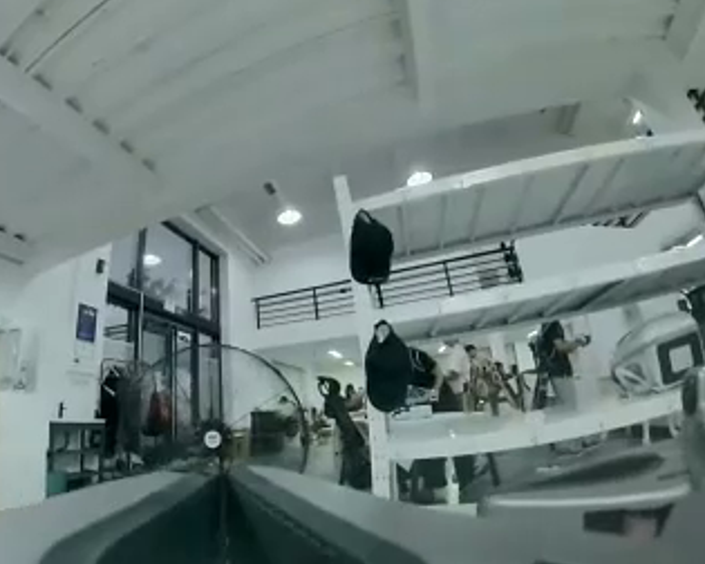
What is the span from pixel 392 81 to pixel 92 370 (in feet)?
12.868

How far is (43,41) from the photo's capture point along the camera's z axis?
99.6 centimetres

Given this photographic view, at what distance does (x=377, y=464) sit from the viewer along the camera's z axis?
966 mm

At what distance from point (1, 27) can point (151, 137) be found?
3.641 ft

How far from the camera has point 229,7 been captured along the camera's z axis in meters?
1.300

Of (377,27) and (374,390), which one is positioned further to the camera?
(377,27)

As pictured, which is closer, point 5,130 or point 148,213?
point 5,130

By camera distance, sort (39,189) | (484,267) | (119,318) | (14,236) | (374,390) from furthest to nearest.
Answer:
(484,267) → (119,318) → (14,236) → (39,189) → (374,390)

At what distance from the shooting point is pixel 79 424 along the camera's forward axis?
2411 mm

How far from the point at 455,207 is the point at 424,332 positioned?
1.738ft

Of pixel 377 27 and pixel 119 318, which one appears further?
pixel 119 318

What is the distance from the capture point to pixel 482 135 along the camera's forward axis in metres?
5.480

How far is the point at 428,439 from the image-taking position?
40.19 inches

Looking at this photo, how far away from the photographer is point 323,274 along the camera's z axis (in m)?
7.885

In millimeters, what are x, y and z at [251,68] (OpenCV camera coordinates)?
(-466, -1185, 1651)

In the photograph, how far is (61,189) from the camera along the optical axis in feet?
6.312

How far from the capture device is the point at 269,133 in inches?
83.00

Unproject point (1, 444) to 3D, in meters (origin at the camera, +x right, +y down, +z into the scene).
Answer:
(-2.517, 1.254, 1.425)

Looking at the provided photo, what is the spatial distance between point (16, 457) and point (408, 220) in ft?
10.398

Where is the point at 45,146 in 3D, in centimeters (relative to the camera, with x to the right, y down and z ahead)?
(-190.6, -98.1, 153.1)

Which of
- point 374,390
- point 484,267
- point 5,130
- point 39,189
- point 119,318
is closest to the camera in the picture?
point 374,390

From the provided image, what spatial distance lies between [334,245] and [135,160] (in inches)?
241.78

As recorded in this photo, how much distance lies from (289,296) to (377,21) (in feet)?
22.409
